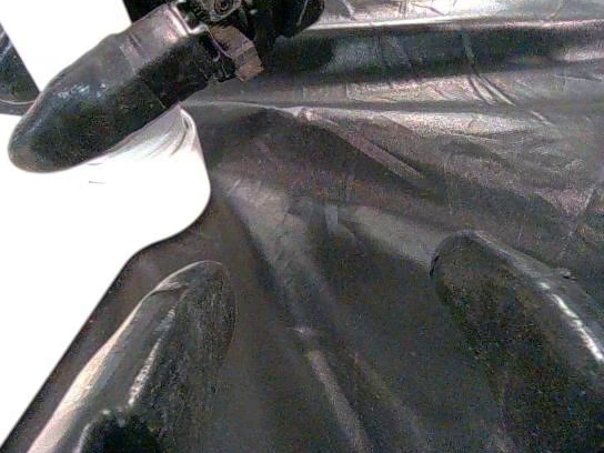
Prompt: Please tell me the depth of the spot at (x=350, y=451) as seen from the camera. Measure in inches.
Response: 4.9 in

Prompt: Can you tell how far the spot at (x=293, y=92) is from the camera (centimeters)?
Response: 23.7 cm

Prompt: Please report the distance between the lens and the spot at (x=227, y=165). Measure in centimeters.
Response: 20.8 cm

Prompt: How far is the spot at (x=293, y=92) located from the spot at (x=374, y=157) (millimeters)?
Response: 65 mm

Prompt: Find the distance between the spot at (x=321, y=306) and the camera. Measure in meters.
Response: 0.155 m

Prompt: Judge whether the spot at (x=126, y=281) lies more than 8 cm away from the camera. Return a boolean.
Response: true

